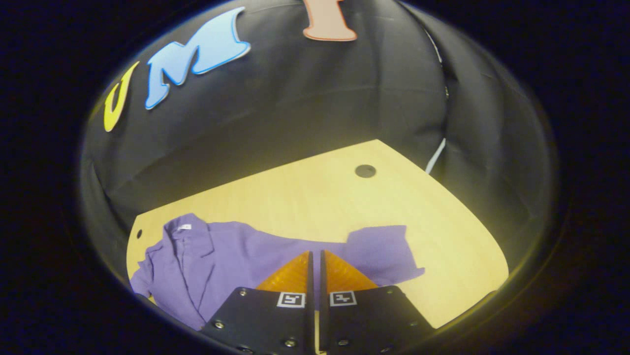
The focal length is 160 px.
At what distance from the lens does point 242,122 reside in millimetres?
359

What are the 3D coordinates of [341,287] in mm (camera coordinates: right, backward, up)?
(16, -80, -77)

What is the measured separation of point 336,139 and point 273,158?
206mm

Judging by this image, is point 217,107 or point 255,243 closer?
point 255,243

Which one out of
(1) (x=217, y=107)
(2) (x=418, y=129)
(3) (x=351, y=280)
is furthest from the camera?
(2) (x=418, y=129)

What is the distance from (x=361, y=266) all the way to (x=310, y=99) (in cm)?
43.4

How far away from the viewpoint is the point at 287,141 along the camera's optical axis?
44.1cm

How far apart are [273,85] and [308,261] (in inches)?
16.38

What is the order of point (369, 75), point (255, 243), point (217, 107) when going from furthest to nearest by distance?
1. point (369, 75)
2. point (217, 107)
3. point (255, 243)

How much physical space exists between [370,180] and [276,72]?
15.15 inches

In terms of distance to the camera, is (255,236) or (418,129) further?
(418,129)

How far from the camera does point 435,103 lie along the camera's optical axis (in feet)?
1.180

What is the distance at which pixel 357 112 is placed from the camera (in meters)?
0.433

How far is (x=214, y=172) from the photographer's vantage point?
0.421 meters

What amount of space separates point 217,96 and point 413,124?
603mm

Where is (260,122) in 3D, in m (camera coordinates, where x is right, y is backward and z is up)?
(-0.148, -0.376, 0.180)

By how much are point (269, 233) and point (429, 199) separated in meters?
0.337

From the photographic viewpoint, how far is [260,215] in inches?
12.67

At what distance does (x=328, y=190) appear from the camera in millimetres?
355

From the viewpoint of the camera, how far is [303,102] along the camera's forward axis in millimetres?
376

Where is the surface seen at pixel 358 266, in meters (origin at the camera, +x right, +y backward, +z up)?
(0.056, -0.176, -0.128)

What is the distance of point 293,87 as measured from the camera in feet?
1.105
